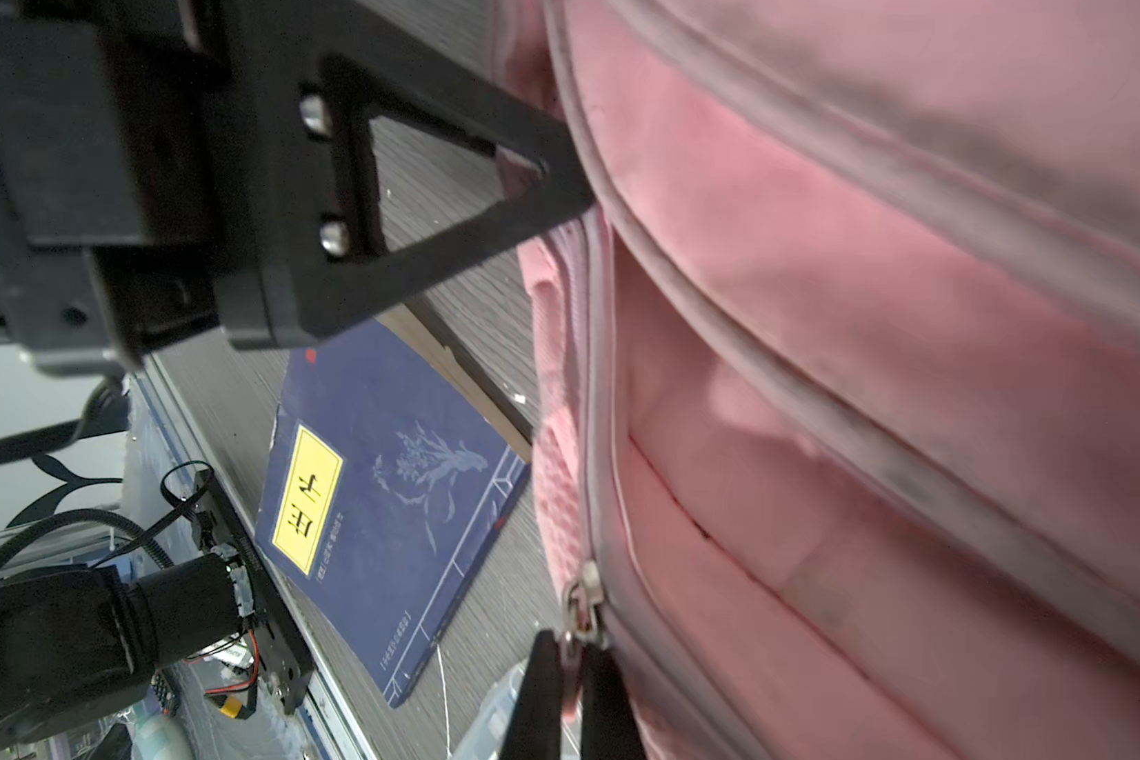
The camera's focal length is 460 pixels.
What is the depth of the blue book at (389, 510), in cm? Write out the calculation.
Physical size ~ 13.2 cm
Edge pixels: (281, 396), (465, 590)
Size in pixels = sqrt((465 - 281)**2 + (590 - 396)**2) = 267 px
Distance from the camera = focal length * physical size / size in pixels = 460 * 13.2 / 267 = 22.7 cm
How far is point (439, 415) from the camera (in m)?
0.199
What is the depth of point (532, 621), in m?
0.199
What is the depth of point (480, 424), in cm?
18.8
